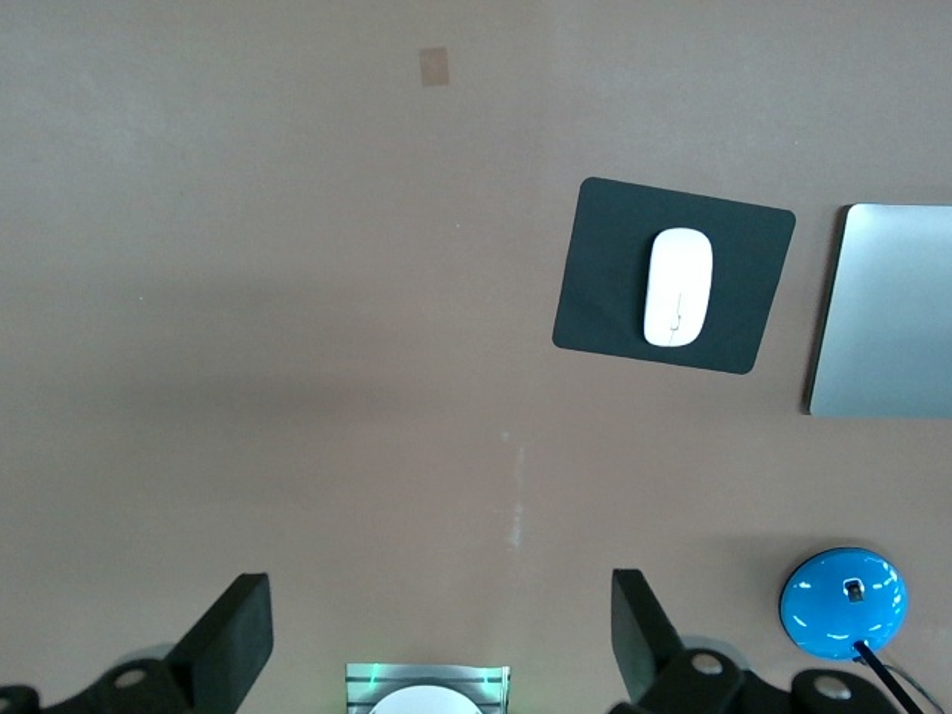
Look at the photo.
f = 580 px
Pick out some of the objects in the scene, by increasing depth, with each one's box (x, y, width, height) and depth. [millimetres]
1. white computer mouse: [644, 228, 69, 119]; 532 mm
2. black mouse pad: [553, 178, 241, 195]; 556 mm
3. blue round lamp: [779, 547, 128, 113]; 641 mm

